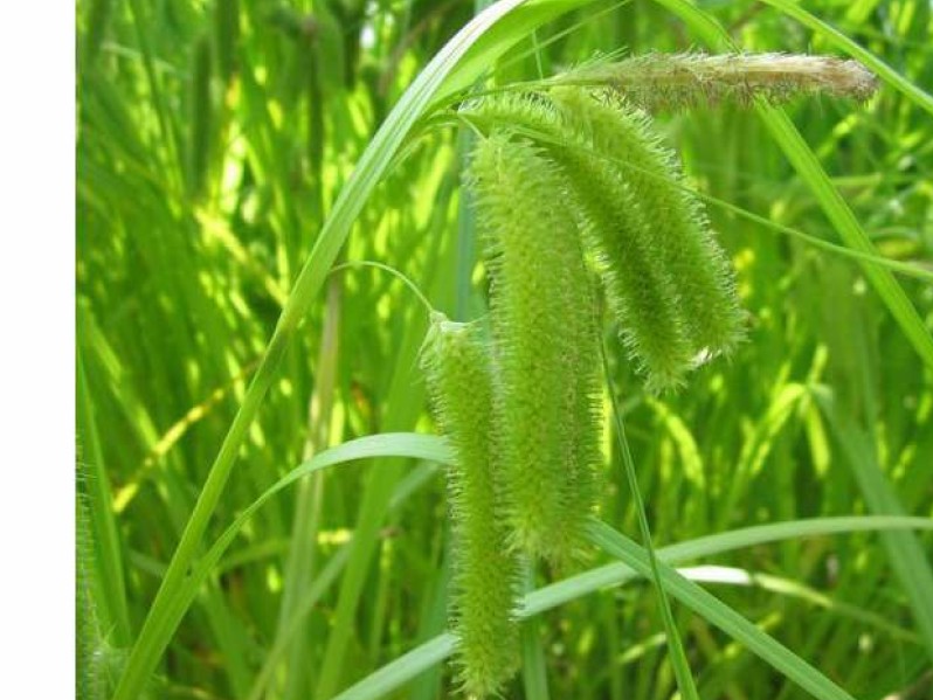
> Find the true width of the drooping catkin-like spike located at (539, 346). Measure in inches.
0.6
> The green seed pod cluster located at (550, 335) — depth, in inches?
11.3
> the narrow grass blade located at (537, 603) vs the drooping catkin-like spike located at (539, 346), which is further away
narrow grass blade
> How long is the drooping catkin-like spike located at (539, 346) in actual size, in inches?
2.4
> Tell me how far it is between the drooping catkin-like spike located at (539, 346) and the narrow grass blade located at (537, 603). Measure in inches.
3.8
